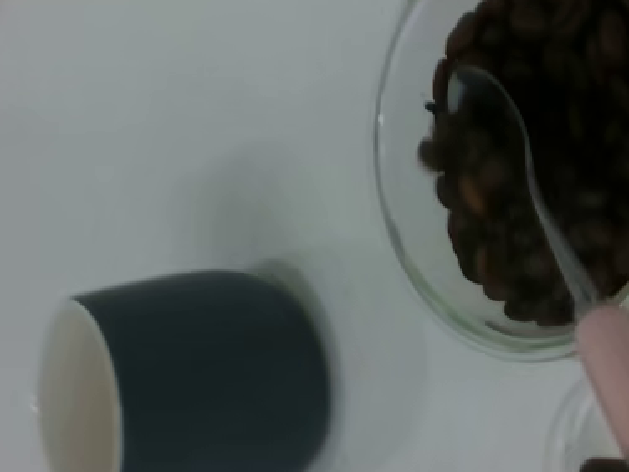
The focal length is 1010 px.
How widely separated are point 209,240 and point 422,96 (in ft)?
0.761

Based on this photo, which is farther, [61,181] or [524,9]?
[61,181]

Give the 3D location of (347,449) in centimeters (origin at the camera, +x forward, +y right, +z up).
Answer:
(37.7, 1.2, -7.9)

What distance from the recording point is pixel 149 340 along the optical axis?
344 mm

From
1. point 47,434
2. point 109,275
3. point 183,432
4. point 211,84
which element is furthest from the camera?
point 109,275

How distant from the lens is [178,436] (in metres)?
0.339

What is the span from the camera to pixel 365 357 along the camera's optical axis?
366 mm

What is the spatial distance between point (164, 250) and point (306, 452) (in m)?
0.145

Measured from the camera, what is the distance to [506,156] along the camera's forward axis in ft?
0.707

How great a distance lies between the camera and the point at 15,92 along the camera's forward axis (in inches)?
24.82

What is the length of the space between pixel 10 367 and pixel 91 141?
0.647 ft

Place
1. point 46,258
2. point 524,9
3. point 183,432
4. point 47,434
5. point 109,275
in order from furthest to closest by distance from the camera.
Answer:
point 46,258, point 109,275, point 47,434, point 183,432, point 524,9

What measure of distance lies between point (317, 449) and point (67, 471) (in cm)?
9.3

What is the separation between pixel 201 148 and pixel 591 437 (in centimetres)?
22.9

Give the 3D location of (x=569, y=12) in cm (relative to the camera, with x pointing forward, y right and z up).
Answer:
(20.5, 5.1, 4.4)

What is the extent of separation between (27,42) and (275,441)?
1.147 ft

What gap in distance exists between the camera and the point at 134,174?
0.506 m

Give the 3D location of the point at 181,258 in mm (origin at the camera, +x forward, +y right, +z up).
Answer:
(471, -62, -11)

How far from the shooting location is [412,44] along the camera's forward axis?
0.756 ft

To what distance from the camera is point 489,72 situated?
22.0 cm

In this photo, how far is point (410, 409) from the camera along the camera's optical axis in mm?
348

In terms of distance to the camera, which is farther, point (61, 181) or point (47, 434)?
point (61, 181)
